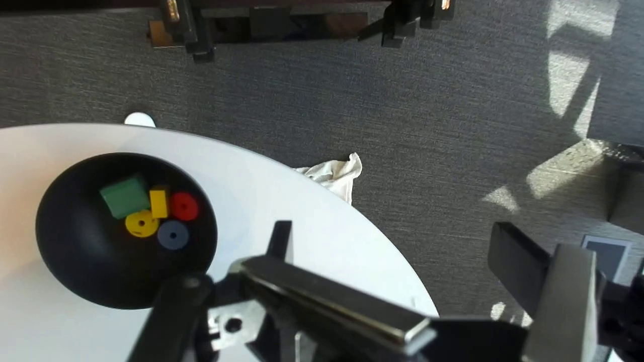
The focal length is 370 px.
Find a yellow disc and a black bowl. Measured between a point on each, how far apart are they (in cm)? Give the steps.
Yellow disc: pixel (142, 224), depth ≈ 42.6 cm
Black bowl: pixel (112, 265), depth ≈ 41.6 cm
Difference in the image plane ≈ 5.3 cm
Depth difference = 42.6 - 41.6 = 1.0 cm
Straight-line distance = sqrt(difference in the image plane^2 + depth difference^2) = sqrt(5.3^2 + 1.0^2) = 5.4 cm
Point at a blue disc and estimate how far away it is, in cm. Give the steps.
Location: (173, 234)
Edges: (157, 235), (188, 235)
Size in pixels = 188 - 157 = 31 px
Physical size ≈ 3.5 cm
Depth = focal length * physical size / size in pixels = 370 * 3.5 / 31 = 41.8 cm
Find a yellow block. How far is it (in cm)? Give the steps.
Location: (159, 205)
Edges: (159, 186), (159, 217)
Size in pixels = 217 - 186 = 31 px
Physical size ≈ 3.6 cm
Depth = focal length * physical size / size in pixels = 370 * 3.6 / 31 = 43.0 cm
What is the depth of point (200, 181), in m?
0.437
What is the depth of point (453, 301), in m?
1.417
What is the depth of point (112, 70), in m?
1.016
